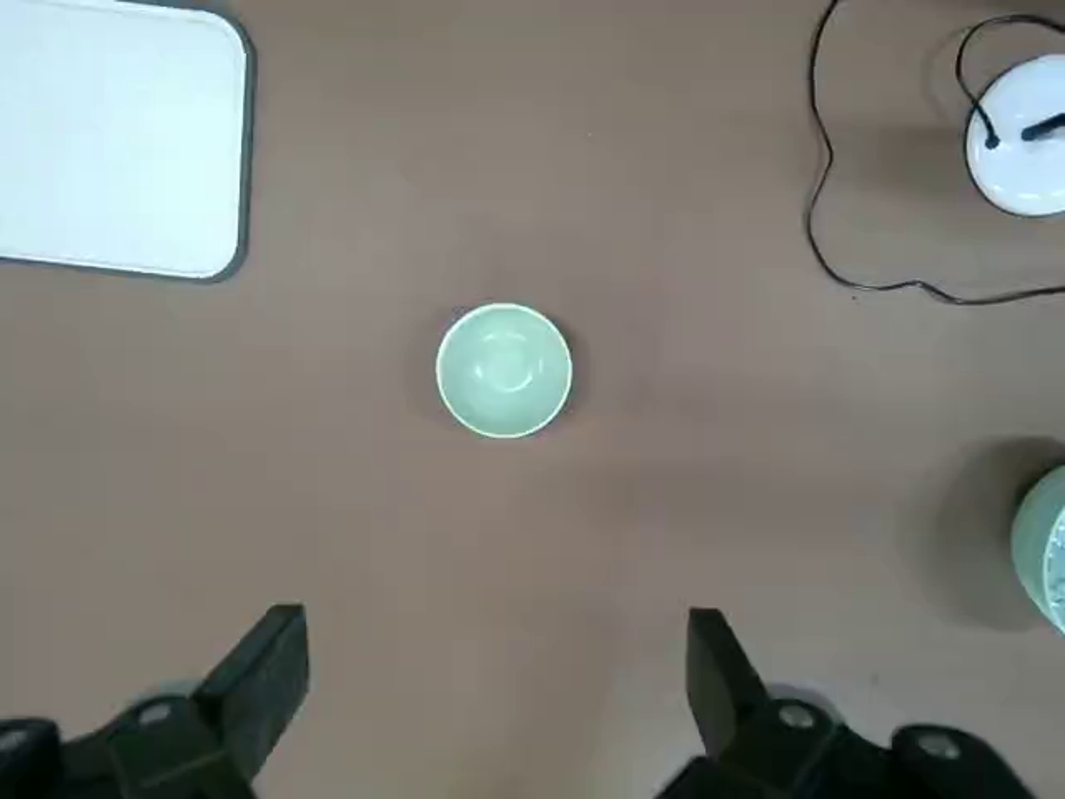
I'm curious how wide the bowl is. 0.127 m.
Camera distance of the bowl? 0.623 m.
